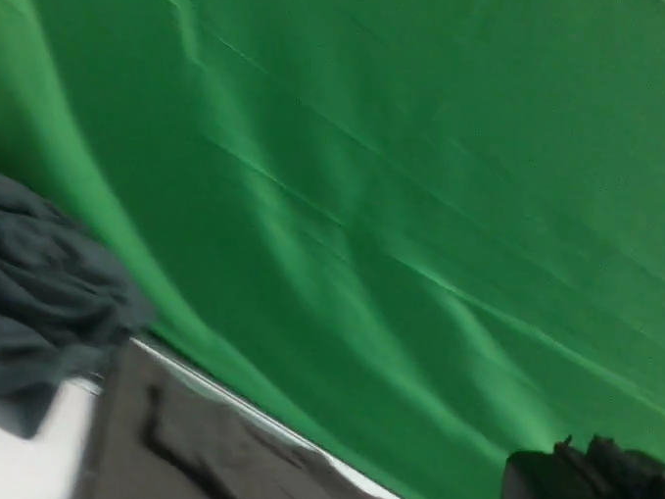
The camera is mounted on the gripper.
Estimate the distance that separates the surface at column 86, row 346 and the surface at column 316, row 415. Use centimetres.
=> 25.4
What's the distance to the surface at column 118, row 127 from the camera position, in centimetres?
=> 62.6
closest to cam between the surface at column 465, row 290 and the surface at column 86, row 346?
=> surface at column 86, row 346
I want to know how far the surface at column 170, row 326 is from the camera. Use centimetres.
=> 67.7
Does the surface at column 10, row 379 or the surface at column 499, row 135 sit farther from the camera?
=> surface at column 499, row 135
